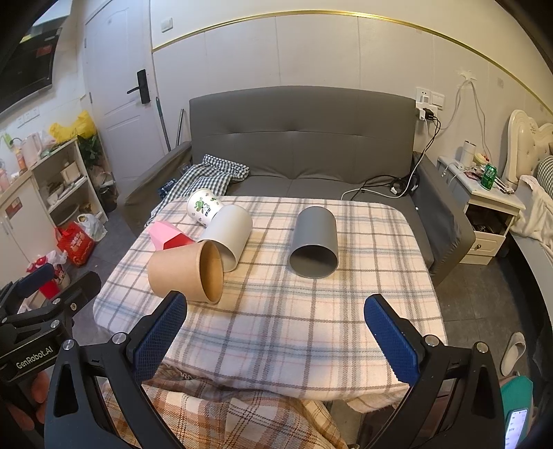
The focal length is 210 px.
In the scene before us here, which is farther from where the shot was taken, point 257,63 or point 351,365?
point 257,63

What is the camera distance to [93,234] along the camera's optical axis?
45.96 inches

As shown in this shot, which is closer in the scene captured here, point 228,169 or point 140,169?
point 228,169

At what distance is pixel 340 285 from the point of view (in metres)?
0.300

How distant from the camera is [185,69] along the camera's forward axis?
87.0 cm

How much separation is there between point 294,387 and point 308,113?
97.0cm

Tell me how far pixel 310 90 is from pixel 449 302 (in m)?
1.161

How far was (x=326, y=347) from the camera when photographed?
0.227m

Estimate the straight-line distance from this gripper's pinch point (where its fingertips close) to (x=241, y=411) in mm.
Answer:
127

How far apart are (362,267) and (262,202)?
0.268 m

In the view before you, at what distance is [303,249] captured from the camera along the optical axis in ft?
1.129

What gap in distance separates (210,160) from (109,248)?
97.9 cm

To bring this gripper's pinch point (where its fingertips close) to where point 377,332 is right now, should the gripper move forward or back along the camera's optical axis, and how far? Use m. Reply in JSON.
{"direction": "back", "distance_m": 0.044}

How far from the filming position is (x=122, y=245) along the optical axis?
46.38 inches

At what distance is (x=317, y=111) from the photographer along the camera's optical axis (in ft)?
2.721

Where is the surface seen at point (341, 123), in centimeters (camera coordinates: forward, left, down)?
(83.0, -28.9, -48.2)

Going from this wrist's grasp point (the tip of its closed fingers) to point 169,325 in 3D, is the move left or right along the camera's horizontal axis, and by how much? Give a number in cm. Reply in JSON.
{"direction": "left", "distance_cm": 5.0}

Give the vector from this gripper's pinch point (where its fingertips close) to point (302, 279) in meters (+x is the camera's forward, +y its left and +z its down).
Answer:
(0.186, -0.038, 0.034)

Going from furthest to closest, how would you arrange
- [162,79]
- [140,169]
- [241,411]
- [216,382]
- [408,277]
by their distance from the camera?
[140,169] > [162,79] > [408,277] > [216,382] > [241,411]

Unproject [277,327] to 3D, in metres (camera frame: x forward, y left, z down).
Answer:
(0.255, 0.000, 0.122)

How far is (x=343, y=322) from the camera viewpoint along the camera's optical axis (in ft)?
0.827

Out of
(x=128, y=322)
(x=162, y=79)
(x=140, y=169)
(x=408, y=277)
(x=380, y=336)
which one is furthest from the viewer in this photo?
(x=140, y=169)

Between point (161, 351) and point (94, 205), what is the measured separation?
6.568 ft

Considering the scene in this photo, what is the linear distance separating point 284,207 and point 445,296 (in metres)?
0.896

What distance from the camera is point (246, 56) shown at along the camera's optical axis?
0.794 m

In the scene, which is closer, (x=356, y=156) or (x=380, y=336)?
(x=380, y=336)

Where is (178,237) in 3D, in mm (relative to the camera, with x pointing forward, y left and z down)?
(318, 159, 8)
